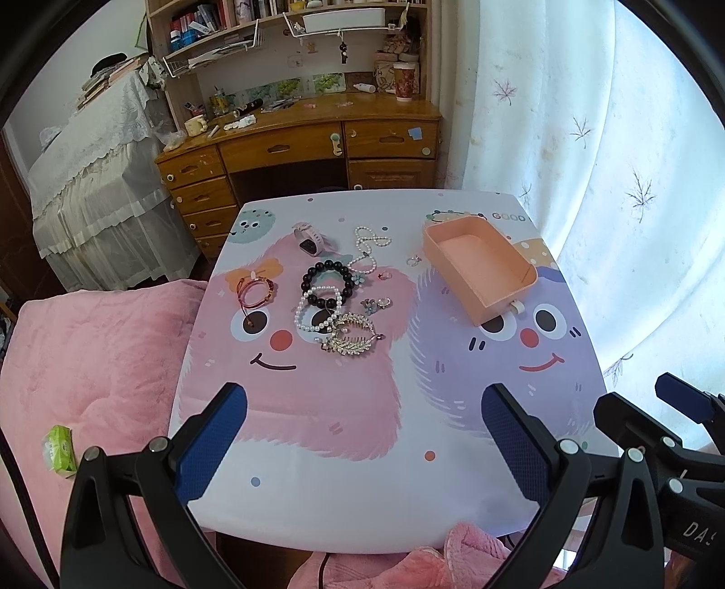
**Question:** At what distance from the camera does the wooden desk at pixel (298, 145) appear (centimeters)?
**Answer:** Roughly 87.1 centimeters

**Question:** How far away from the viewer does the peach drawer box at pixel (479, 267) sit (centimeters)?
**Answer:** Roughly 43.8 centimeters

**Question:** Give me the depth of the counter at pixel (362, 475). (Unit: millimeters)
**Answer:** Roughly 278 millimeters

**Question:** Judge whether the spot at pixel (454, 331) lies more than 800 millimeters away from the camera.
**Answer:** No

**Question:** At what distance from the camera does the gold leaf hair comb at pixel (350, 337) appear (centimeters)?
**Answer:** Roughly 38.3 centimeters

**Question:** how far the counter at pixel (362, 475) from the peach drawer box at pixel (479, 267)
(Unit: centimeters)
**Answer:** Roughly 36.4 centimeters

